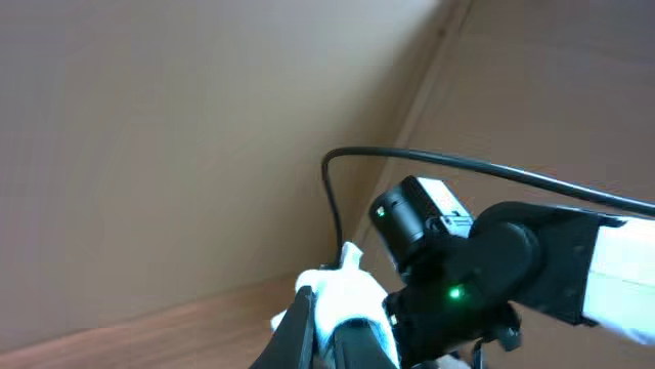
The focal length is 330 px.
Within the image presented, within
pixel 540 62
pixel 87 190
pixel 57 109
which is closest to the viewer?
pixel 57 109

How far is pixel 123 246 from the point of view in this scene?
0.47 metres

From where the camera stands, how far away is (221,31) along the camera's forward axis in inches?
16.92

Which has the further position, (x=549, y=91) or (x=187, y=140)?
(x=549, y=91)

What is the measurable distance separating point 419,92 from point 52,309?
731 mm

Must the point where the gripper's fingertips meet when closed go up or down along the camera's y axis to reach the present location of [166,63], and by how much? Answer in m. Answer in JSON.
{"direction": "up", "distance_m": 0.183}

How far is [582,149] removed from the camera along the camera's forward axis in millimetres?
532

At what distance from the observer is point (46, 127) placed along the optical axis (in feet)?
1.16

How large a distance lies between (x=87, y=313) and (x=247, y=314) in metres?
0.25

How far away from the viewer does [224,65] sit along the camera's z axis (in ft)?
1.49

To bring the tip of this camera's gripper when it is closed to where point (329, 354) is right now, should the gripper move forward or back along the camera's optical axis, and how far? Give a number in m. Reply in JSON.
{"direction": "back", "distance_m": 0.023}

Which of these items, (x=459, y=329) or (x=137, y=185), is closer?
(x=459, y=329)

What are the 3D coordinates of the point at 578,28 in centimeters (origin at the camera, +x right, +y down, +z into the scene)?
(40.8, -25.7, 53.7)

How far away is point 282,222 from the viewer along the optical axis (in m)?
0.69

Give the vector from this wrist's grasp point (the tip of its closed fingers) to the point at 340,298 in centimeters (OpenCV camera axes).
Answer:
(0.4, -0.7, -1.6)

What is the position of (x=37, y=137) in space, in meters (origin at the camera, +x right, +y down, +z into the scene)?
(-0.314, -0.051, 0.354)

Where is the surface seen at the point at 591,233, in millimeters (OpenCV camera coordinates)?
(129, 23, 162)

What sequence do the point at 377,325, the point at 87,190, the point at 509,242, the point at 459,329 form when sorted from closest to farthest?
the point at 377,325, the point at 509,242, the point at 459,329, the point at 87,190

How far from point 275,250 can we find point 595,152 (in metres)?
0.60

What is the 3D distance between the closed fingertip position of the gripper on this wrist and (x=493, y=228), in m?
0.14

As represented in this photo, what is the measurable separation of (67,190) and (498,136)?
0.67 meters

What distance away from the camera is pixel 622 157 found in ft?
1.65

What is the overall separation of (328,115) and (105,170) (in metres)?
0.37

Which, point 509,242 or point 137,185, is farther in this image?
point 137,185

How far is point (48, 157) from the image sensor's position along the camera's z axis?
36.8cm

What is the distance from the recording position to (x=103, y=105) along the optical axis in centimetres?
38.1

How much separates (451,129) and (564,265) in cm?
53.9
